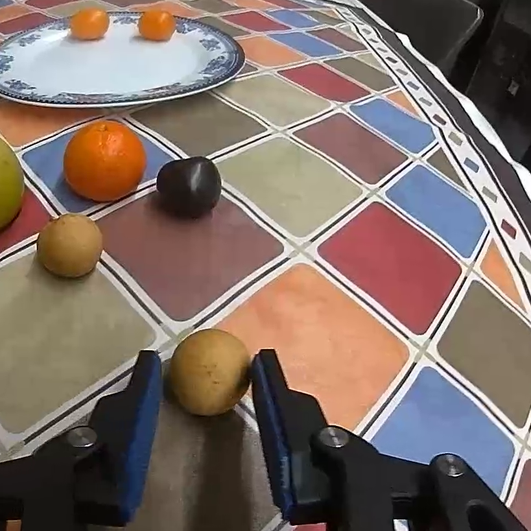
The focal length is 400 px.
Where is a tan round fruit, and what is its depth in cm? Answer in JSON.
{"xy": [209, 363], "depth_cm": 12.0}
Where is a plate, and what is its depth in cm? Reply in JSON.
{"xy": [44, 67], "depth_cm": 27.7}
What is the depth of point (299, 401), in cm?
9.2
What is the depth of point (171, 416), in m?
0.128
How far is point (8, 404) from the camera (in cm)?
12.1
